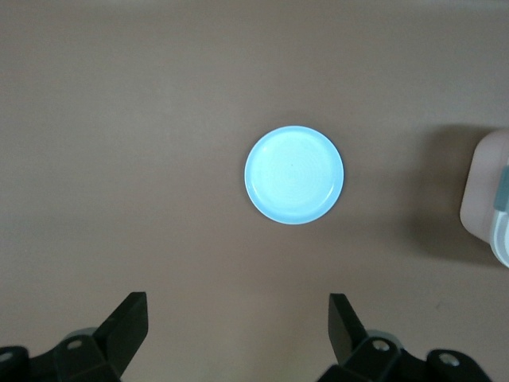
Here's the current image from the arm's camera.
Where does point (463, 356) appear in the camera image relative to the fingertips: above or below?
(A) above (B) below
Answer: (B)
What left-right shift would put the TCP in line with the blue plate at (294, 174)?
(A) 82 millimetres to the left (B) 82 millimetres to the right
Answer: (B)
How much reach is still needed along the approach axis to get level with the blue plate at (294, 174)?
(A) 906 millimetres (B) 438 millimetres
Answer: (B)
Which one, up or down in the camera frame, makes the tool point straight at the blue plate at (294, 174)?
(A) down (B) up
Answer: (B)
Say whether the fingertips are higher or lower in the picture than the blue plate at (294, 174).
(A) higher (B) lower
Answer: (B)
